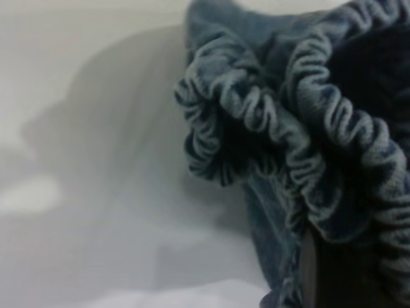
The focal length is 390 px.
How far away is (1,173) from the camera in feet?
0.79
